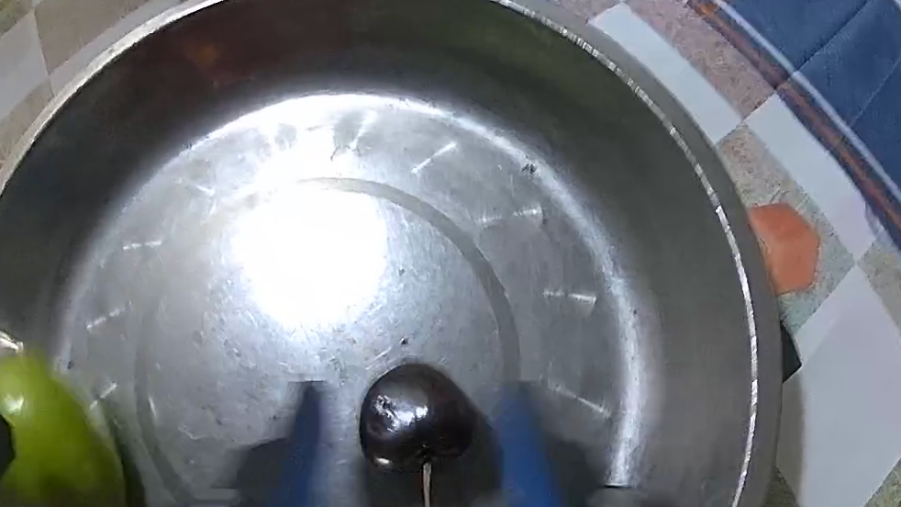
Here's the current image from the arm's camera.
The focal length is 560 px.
Input: If the green apple stays put and the dark cherry located at (x=417, y=416) is nudged sideways toward it, is the dark cherry located at (x=417, y=416) nudged right or left?
Output: left
Input: Rotate the picture so its right edge becomes the top. Is the green apple now below or above the dark cherry located at (x=417, y=416)?
Output: below
